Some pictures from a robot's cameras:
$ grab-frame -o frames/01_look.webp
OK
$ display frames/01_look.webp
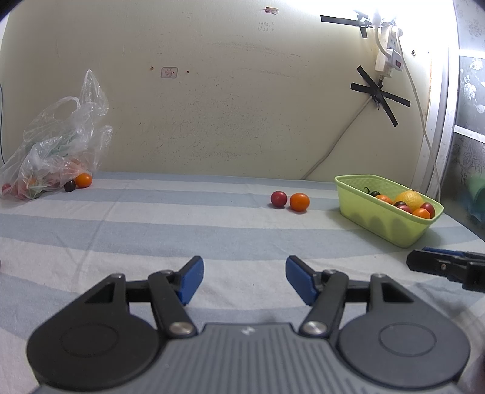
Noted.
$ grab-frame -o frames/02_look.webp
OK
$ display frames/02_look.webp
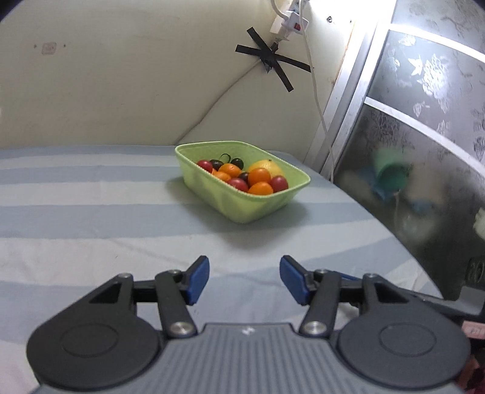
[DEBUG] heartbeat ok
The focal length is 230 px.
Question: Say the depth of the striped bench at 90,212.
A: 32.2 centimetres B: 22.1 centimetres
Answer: B

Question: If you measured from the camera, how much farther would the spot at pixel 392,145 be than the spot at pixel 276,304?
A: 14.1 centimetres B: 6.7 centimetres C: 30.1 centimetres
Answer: C

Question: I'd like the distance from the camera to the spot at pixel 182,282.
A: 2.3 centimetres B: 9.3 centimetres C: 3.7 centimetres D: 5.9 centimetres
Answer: B

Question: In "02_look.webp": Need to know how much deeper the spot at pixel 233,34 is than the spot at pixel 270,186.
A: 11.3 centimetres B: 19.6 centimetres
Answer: A

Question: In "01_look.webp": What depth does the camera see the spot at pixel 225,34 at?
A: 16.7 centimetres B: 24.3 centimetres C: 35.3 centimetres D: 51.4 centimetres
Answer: C

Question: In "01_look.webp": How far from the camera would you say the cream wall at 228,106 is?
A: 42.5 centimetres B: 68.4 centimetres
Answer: A

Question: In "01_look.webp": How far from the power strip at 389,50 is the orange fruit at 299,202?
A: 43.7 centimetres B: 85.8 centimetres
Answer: A

